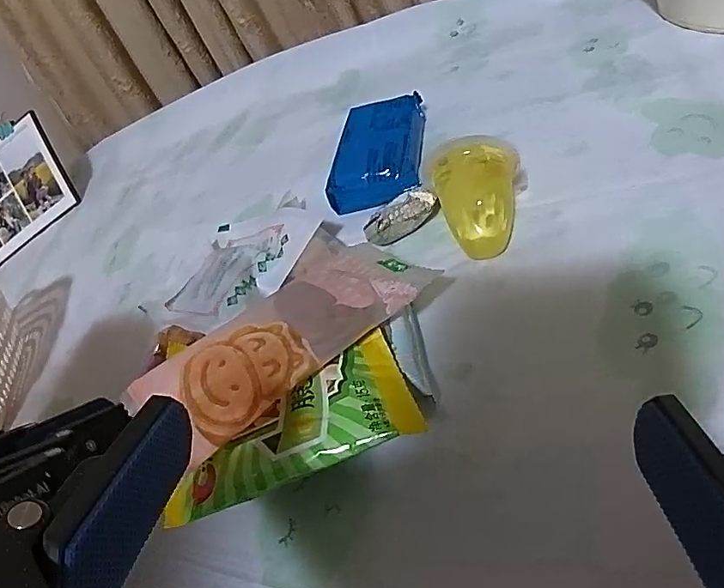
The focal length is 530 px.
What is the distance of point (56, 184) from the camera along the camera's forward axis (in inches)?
23.43

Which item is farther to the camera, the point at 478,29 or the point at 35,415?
the point at 478,29

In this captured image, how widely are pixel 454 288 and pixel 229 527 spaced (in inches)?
5.10

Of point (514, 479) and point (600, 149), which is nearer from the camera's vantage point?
point (514, 479)

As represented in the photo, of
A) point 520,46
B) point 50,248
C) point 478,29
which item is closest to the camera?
point 520,46

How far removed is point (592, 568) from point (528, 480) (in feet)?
0.11

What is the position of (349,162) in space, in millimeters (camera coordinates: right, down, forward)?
(-8, -72, 284)

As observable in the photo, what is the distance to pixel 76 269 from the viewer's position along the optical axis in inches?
17.41

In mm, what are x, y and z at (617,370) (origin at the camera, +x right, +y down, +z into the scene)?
(80, 26, 153)

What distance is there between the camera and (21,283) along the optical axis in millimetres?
511

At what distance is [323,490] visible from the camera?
0.17 metres

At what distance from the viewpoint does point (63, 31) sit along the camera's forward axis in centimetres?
104.6

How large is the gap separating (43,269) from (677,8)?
625 mm

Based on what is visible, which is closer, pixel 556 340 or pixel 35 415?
pixel 556 340

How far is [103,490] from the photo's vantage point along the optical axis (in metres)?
0.07

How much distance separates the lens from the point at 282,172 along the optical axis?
1.212 ft

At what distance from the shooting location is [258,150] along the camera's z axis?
42.2 centimetres

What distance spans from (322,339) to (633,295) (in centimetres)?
10.8

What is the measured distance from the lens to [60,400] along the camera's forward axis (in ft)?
0.97

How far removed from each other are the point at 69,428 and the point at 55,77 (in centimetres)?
132.4

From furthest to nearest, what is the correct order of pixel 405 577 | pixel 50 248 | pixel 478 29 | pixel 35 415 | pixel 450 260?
pixel 50 248, pixel 478 29, pixel 35 415, pixel 450 260, pixel 405 577

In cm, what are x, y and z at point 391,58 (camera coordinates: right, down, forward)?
(2.4, -21.0, 43.8)

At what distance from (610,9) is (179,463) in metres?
0.41
